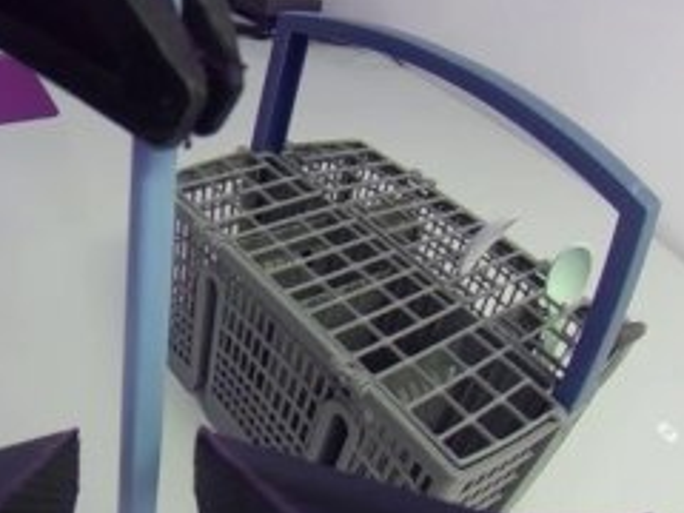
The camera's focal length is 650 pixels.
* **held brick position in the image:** Not in frame.
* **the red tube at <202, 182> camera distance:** Not in frame.
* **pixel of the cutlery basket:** <257, 351>
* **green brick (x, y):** Not found.
